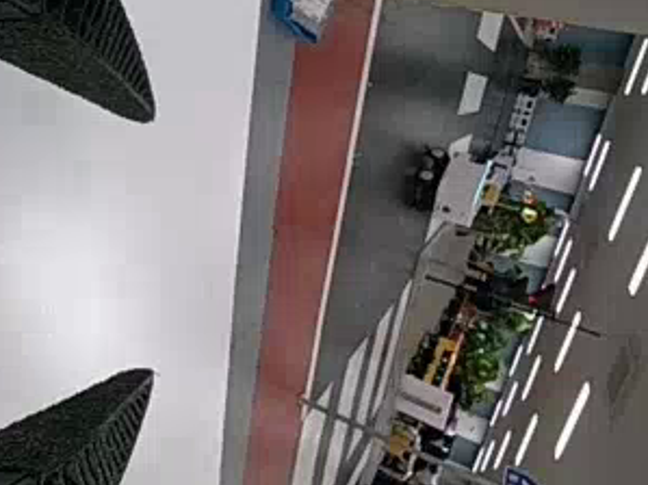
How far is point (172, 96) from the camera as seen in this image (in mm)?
362

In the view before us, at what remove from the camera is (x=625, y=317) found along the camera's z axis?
5.662 m

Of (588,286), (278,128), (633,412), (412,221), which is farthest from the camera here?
(588,286)

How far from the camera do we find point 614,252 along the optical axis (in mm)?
7236

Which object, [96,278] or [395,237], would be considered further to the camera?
[395,237]

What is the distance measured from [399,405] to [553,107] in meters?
10.135

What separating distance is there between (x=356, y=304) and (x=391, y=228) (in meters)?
0.914

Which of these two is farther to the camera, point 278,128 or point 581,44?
point 581,44

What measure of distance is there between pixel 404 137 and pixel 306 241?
1.850 metres

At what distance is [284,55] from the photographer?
78.45 inches

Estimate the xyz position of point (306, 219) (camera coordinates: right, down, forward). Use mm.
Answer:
(-97, -132, 2745)

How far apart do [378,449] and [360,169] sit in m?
6.584

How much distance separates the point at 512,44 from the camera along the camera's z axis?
9.442m

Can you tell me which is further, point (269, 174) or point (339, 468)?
point (339, 468)

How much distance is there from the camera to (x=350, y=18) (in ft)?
8.108

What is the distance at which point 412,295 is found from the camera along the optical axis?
6987 mm

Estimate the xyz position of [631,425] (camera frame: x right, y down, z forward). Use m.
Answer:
(3.040, 1.809, 4.460)

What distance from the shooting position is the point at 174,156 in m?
0.384

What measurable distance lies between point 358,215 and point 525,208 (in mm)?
6295

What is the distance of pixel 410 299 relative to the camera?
700.1 centimetres

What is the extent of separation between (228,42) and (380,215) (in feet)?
12.703

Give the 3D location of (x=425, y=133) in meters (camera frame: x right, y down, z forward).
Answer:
(1.088, -1.164, 4.954)

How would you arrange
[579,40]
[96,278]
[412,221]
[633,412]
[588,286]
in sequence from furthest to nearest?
[579,40]
[588,286]
[412,221]
[633,412]
[96,278]
